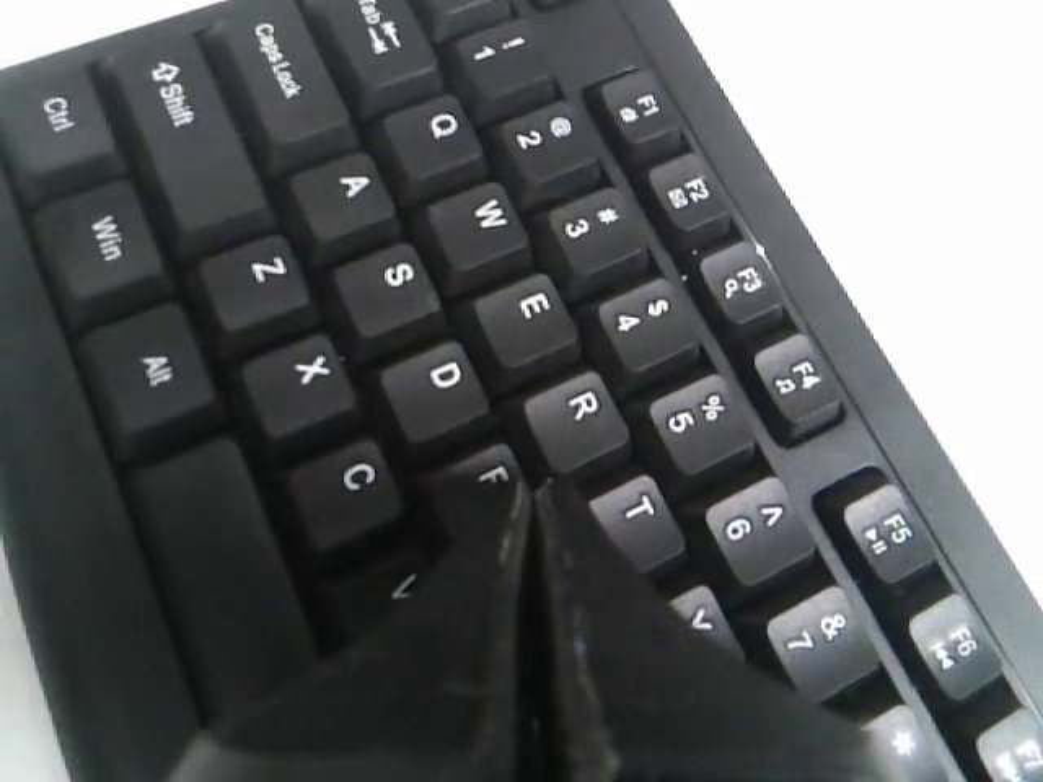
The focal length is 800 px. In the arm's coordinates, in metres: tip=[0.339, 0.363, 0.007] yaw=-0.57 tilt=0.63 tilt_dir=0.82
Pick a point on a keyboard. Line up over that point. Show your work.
Keyboard: pixel (352, 259)
Spot straight below the gripper: (527, 583)
Gap right in the picture ≈ -0.030 m
Gap up in the picture ≈ 0.054 m
Picture right, in the arm's axes = (cos(yaw), sin(yaw)) = (cos(-0.57), sin(-0.57)) = (0.842, -0.540)
Picture up, in the arm's axes = (-sin(yaw), cos(yaw)) = (0.540, 0.842)
Move = gap right × picture right + gap up × picture up = -0.030 × (0.842, -0.540) + 0.054 × (0.540, 0.842) = (0.004, 0.062) m
Goal = tip + move = (0.339, 0.363) + (0.004, 0.062) = (0.343, 0.425) m
Length of the move = √(0.004² + 0.062²) = 0.062 m
Lined up before the move (within 0.02 m)? 0.062 ≥ 0.02, so no
